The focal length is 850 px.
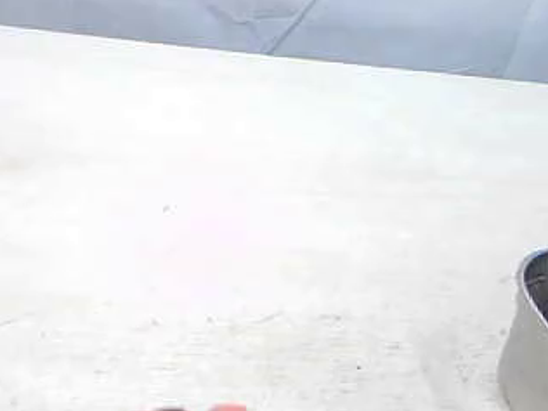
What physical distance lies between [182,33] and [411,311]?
389 millimetres

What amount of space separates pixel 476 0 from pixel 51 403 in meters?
0.565

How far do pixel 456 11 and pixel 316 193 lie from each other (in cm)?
31.7

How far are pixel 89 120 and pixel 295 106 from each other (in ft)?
0.519

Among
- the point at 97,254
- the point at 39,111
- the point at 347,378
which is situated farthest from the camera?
the point at 39,111

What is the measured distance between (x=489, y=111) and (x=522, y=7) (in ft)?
0.475

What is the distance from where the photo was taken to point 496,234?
1.776ft

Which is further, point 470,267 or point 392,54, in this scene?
point 392,54

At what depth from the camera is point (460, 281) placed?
0.491 m

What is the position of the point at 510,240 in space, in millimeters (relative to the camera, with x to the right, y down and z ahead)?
(143, 22, 538)

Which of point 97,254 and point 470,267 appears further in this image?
point 470,267

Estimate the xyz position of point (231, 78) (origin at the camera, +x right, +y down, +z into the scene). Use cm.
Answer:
(-3.3, -9.6, 65.3)

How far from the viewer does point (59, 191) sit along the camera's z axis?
1.591 ft

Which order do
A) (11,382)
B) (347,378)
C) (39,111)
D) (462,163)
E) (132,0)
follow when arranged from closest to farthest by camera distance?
1. (11,382)
2. (347,378)
3. (39,111)
4. (462,163)
5. (132,0)

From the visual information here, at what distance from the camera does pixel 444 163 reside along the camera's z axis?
0.606m

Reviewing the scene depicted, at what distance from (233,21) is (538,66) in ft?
0.946

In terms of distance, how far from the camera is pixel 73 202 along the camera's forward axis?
47.8cm

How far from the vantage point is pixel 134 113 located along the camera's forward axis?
578 millimetres

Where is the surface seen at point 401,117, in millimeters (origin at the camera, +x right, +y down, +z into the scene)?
(94, -65, 654)

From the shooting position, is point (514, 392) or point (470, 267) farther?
point (470, 267)

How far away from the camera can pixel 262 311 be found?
0.434 metres

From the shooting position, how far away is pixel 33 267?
424mm

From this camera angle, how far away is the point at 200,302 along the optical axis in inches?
16.88
